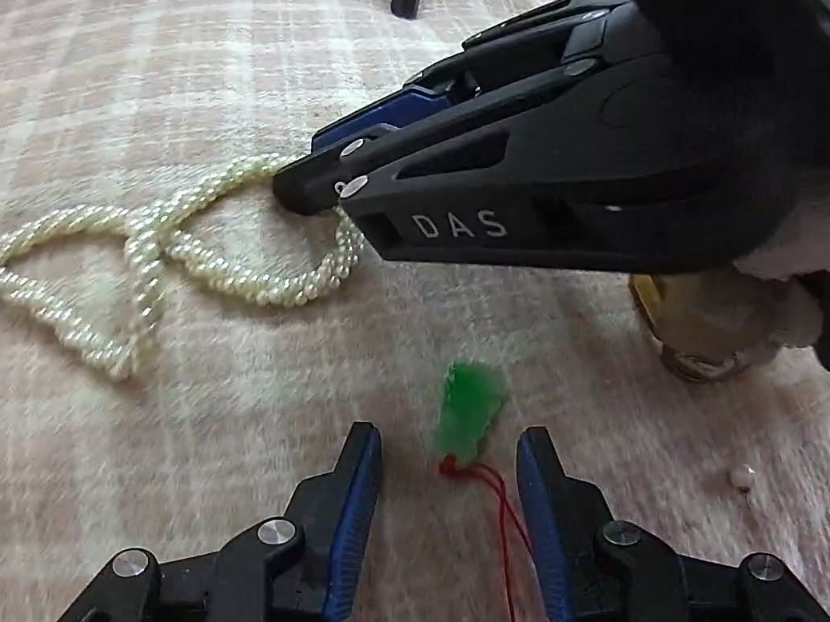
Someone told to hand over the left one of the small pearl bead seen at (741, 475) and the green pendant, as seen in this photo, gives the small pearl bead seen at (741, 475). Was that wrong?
yes

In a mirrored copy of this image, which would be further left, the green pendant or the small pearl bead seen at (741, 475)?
the small pearl bead

